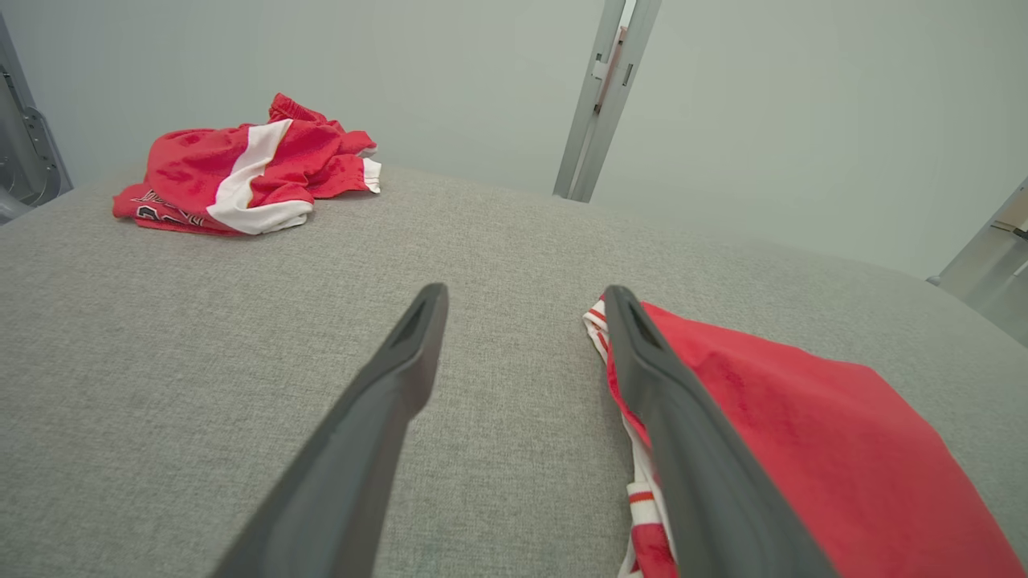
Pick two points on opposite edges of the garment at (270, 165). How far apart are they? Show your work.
Physical size ≈ 22.8 cm
Endpoints: (127, 217), (364, 132)
Apparent size = √((364 − 127)² + (217 − 132)²) = 252 px
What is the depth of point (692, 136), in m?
0.721
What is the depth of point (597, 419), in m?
0.218
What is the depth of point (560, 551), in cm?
16.7
